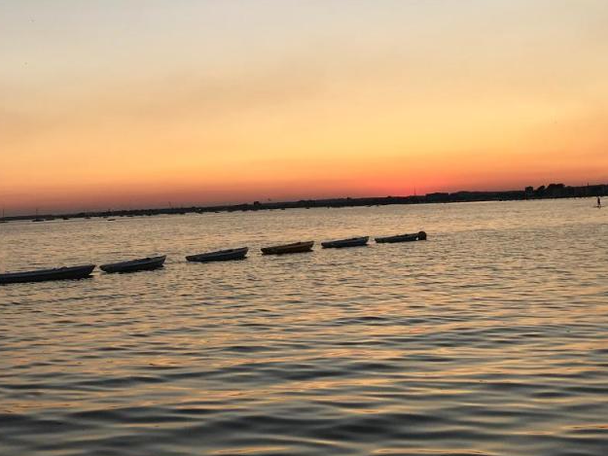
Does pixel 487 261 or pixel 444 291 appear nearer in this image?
pixel 444 291

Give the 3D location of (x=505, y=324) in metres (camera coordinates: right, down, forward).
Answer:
(7.67, 3.66, 31.89)

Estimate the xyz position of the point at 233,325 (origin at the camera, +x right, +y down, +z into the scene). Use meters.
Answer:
(-3.08, 4.22, 35.31)

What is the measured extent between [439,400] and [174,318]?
70.9 feet

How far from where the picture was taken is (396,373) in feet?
74.3

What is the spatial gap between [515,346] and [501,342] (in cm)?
100

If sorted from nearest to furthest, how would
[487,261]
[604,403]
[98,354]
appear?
[604,403], [98,354], [487,261]

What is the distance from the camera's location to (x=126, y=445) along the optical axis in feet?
52.5

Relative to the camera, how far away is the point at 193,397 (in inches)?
813

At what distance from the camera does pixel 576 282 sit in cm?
4731

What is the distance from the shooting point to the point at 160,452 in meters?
15.4

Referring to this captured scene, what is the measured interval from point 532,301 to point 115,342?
1971 cm

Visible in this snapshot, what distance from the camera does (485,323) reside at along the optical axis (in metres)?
32.4

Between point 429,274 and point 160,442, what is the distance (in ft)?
145

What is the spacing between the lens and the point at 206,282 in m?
59.8

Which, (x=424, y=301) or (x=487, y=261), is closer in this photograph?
(x=424, y=301)

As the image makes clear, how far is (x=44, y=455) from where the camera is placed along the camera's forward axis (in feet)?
50.7

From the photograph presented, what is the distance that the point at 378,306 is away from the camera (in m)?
39.8

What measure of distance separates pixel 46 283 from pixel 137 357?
38.8 meters

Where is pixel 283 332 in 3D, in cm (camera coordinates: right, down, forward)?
(-85, 414, 3258)

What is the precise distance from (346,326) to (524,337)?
7.66 m

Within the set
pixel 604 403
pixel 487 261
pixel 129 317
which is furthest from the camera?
pixel 487 261

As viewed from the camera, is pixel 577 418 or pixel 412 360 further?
pixel 412 360
